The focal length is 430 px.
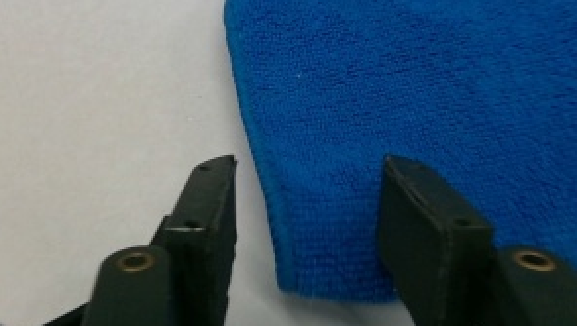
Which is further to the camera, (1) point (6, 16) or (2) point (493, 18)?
(1) point (6, 16)

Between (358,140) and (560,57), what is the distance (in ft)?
0.259

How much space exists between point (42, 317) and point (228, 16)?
11.9 centimetres

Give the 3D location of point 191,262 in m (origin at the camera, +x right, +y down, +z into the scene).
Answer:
(-0.016, 0.017, 0.071)

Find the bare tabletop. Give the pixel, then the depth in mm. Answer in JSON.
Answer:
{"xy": [4, 73], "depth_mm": 172}

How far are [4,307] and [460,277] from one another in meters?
0.130

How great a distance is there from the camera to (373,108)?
0.141m

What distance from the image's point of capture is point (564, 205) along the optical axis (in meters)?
0.122

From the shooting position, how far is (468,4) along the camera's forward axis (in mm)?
160

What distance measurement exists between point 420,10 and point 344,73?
41 millimetres

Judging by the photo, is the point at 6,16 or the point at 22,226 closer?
the point at 22,226

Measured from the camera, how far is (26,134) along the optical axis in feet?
0.515

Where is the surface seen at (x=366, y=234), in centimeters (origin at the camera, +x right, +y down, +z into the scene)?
(1.8, 1.7, 10.1)

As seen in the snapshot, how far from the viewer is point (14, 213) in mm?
141

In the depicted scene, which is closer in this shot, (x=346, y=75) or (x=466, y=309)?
(x=466, y=309)

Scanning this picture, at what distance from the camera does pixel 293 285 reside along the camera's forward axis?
11.4 cm

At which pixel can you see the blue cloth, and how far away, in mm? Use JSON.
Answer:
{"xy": [485, 73], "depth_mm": 146}

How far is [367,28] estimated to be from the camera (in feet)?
0.512

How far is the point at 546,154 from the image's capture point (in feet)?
0.429
